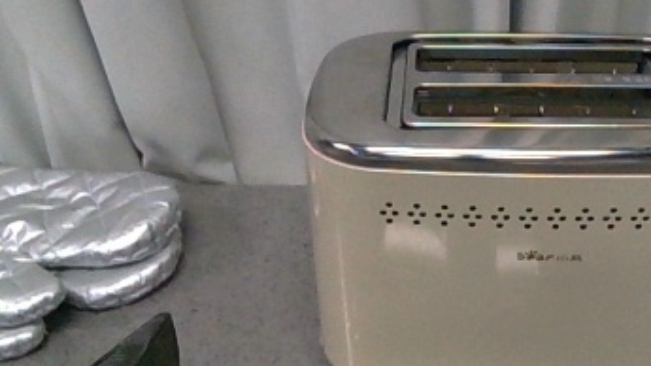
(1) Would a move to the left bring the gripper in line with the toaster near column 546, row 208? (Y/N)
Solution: N
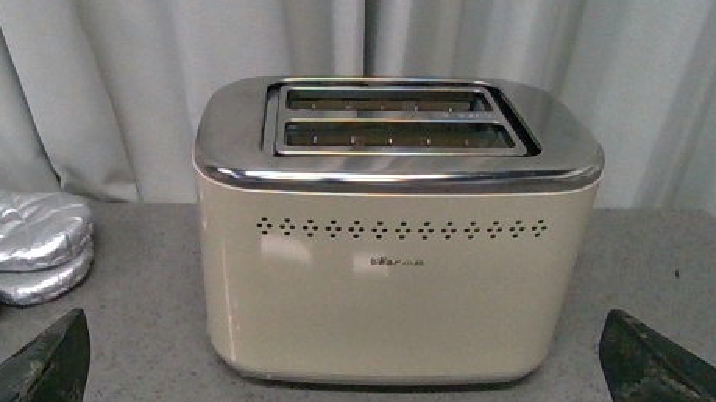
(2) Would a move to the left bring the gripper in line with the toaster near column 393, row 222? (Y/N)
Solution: N
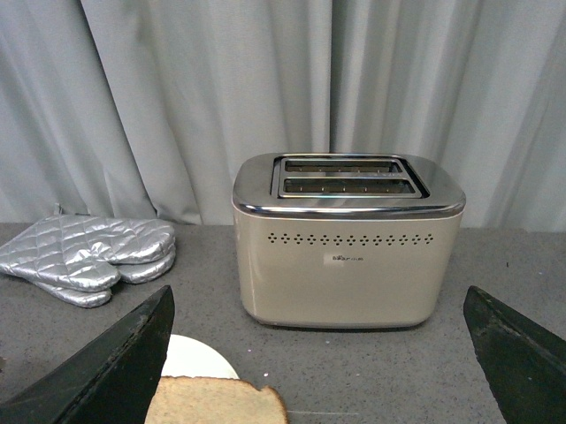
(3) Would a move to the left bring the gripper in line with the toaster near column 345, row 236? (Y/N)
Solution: N
